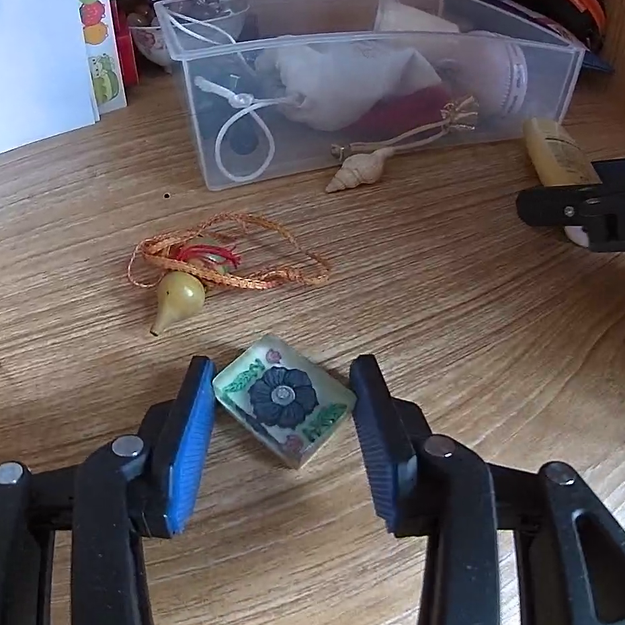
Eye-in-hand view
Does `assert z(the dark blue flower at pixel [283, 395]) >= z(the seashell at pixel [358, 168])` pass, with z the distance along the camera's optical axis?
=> no
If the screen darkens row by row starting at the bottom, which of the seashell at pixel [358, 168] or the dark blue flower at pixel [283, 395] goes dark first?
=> the dark blue flower
